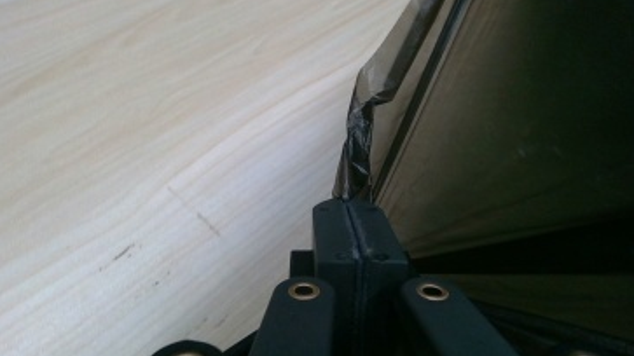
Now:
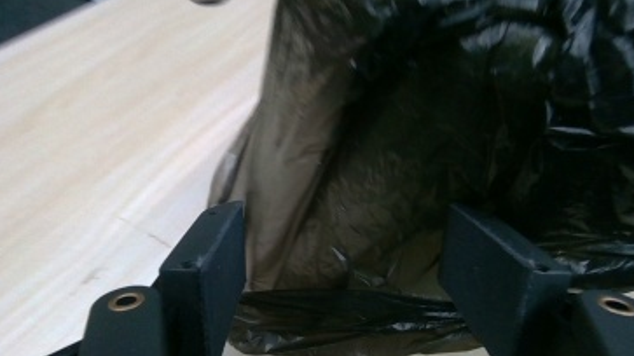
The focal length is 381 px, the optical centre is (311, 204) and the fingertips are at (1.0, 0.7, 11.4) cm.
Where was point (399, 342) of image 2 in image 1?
out of view
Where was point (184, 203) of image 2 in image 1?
[243, 184]
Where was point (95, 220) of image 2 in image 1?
[140, 184]
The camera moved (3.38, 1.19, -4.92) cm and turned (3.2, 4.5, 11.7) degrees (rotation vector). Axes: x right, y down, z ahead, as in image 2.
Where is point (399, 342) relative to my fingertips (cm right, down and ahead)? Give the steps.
In image 1: out of view, so can't triangulate
Estimated depth ~ 15.0 cm
Right of the camera = (x - centre x) * depth / focal length = (399 - 311) * 15.0 / 381 = 3.5 cm
Down from the camera = (y - centre y) * depth / focal length = (342 - 204) * 15.0 / 381 = 5.4 cm
Offset = (right, down, depth) - fingertips = (3.5, 5.4, 15.0) - (1.0, 0.7, 11.4) = (2.5, 4.7, 3.6) cm
If I closed now, would that point be between the fingertips? no
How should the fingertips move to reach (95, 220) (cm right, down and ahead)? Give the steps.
In image 1: (140, 184)
Lens distortion: small
Corrected for the turn = (140, 184) rotated by (-3.2, -4.5, -11.7) degrees = (104, 244)
Parallax in y = 244 - 220 = 24 px
Pixels from centre = 244 - 204 = 40 px
Depth = (focal length * move down - pixels from centre * move ahead) / parallax = (381 * 1.19 - 40 * (-4.92)) / 24 = (453.39 - (-196.8)) / 24 = 650.19 / 24 = 27.1 cm
Right of the camera = (x - centre x) * depth / focal length = (95 - 311) * 27.1 / 381 = -15.4 cm
Down from the camera = (y - centre y) * depth / focal length = (220 - 204) * 27.1 / 381 = 1.1 cm
Offset = (right, down, depth) - fingertips = (-15.4, 1.1, 27.1) - (1.0, 0.7, 11.4) = (-16.4, 0.4, 15.7) cm
If I closed now, would that point be between the fingertips? no
